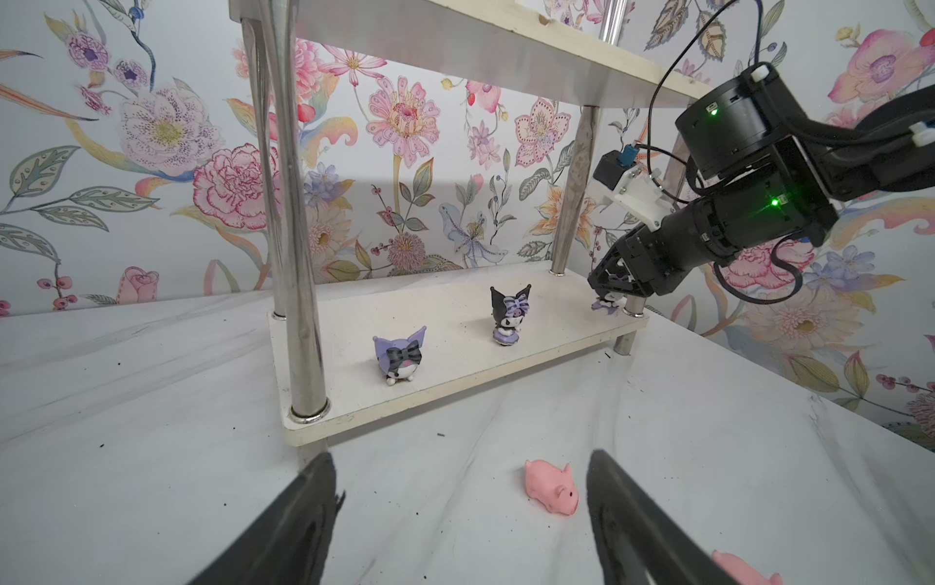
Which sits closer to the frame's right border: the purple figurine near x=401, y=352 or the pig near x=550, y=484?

The pig.

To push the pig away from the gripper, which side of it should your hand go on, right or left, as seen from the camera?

Left.

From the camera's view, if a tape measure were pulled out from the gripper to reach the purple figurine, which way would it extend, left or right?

Left.

